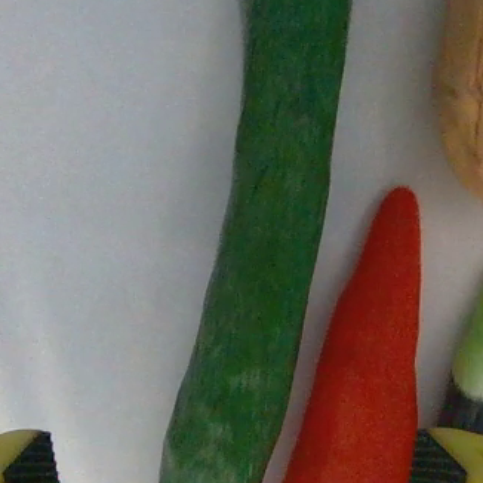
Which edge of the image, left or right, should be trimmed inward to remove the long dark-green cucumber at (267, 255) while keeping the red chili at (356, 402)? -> left
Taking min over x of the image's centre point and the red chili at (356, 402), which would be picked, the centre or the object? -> the centre
